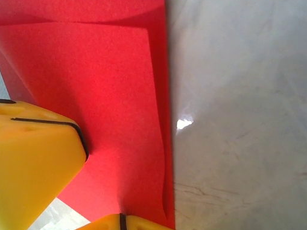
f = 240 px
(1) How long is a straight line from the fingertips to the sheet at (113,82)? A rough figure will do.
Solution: 59 millimetres
